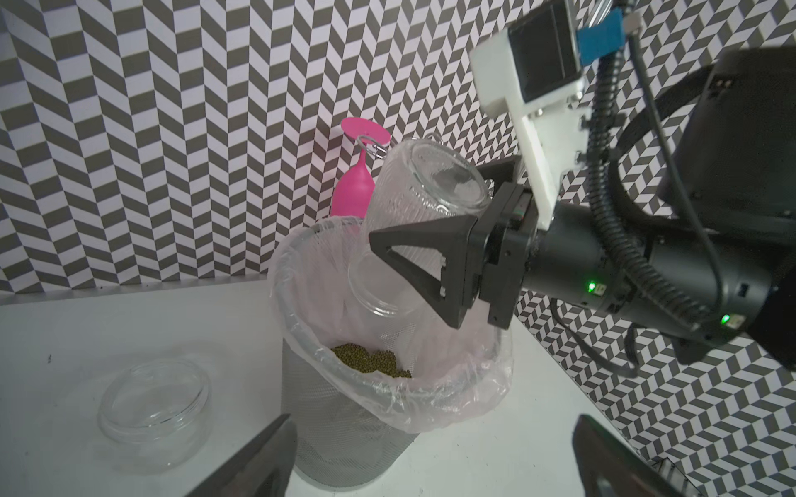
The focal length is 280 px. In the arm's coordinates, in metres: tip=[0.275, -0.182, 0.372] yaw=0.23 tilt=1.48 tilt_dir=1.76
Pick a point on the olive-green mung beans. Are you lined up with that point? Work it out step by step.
Olive-green mung beans: pixel (370, 359)
Where the gripper would land, going straight down: below the picture
Offset right in the picture ≈ 0.023 m
Offset up in the picture ≈ 0.238 m
Picture right, in the arm's axes = (cos(yaw), sin(yaw)) = (cos(0.23), sin(0.23)) = (0.974, 0.228)
Picture up, in the arm's axes = (-sin(yaw), cos(yaw)) = (-0.228, 0.974)
Move = offset right × picture right + offset up × picture up = 0.023 × (0.974, 0.228) + 0.238 × (-0.228, 0.974) = (-0.032, 0.237) m
Target = tip + move = (0.275, -0.182) + (-0.032, 0.237) = (0.243, 0.055) m
Length of the move = √((-0.032)² + 0.237²) = 0.239 m
Lined up (within 0.02 m)? 0.239 ≥ 0.02, so no
